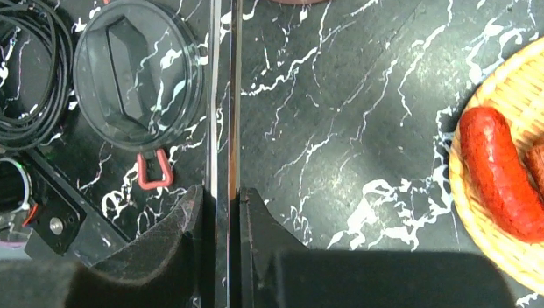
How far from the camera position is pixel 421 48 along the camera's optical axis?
0.278 metres

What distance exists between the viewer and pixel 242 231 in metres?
0.097

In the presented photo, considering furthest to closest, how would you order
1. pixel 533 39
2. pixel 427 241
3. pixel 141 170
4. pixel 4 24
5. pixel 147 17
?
pixel 4 24 > pixel 141 170 > pixel 147 17 > pixel 427 241 > pixel 533 39

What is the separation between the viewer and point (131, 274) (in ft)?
0.220

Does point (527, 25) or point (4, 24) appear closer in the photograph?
point (527, 25)

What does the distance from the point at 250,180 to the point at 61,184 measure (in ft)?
0.790

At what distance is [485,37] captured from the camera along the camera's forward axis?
10.41 inches

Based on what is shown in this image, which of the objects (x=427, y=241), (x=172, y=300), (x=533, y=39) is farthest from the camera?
(x=427, y=241)

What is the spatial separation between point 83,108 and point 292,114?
214mm

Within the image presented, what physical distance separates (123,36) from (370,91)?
0.731ft

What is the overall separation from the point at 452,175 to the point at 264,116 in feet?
0.489

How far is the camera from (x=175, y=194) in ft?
1.205

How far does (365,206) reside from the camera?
1.010ft

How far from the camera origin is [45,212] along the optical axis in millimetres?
428

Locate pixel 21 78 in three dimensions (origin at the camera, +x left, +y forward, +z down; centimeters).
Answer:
(29.2, 41.8, -8.8)

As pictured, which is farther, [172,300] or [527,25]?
[527,25]

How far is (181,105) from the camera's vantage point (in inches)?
13.56

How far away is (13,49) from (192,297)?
0.458m

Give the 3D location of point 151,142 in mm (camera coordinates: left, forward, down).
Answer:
(114, 354, -11)

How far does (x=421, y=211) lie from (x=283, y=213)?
0.110 m

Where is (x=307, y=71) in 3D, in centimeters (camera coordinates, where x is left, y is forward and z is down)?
(-2.8, 30.8, -6.7)

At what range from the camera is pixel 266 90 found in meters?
0.321

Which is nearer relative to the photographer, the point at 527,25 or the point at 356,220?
the point at 527,25
